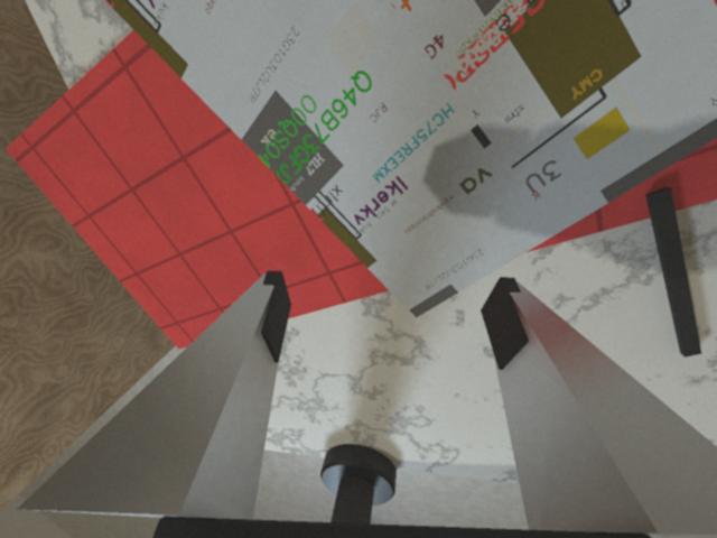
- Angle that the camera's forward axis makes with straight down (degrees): 30
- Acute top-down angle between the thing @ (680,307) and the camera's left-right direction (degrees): 59
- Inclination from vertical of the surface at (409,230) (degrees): 90
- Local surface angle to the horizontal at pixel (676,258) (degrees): 0
